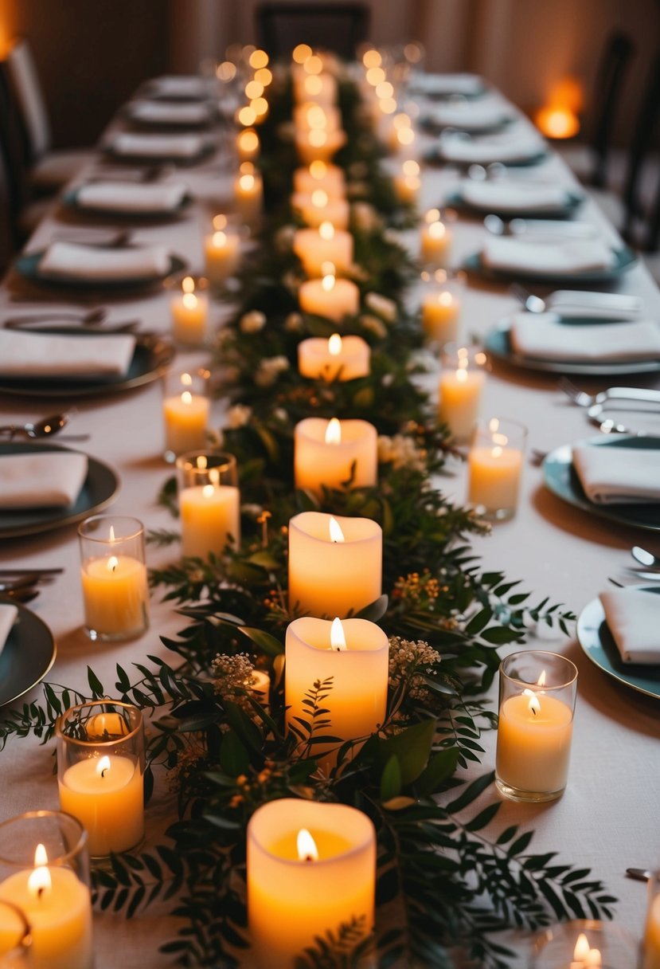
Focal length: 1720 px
Check whether the distance from the camera to the white pillar candle near x=106, y=802 is below 1.7 feet. No
Which is closer to where the photo was taken from, the lit candle near x=345, y=671 or the spot at x=647, y=362? The lit candle near x=345, y=671
i need the depth for the clear glass votive holder near x=103, y=773 3.9 feet
What's the depth of the votive candle in glass holder near x=534, y=725 in this frame? 4.1 feet
Check whether the distance from the camera to the folded napkin near x=103, y=261 exceeds 6.2 feet. Yes
Which is nearer to the camera, would you say: the spot at x=125, y=438 or the background candle near x=333, y=564? The background candle near x=333, y=564
